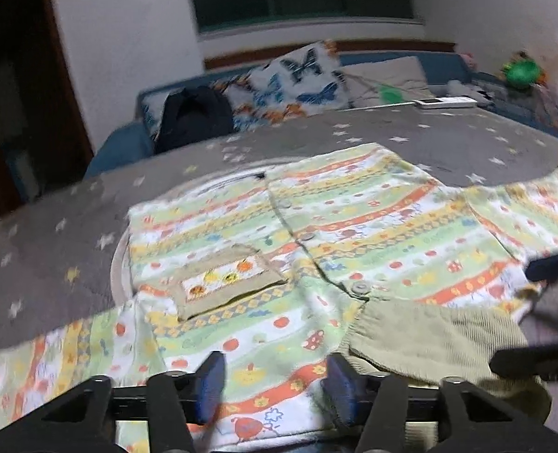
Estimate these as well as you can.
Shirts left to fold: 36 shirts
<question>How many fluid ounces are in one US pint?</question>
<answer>16 fluid ounces</answer>
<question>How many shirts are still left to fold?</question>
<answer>36 shirts</answer>
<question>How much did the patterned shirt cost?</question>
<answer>The photo can't tell.</answer>
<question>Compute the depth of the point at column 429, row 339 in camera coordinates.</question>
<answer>About 17.6cm.</answer>
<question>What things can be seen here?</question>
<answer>A striped patterned shirt, a dark tabletop, black gripper fingers, a patterned cushion and a dark bag-like item.</answer>
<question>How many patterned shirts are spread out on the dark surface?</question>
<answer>There is one patterned shirt.</answer>
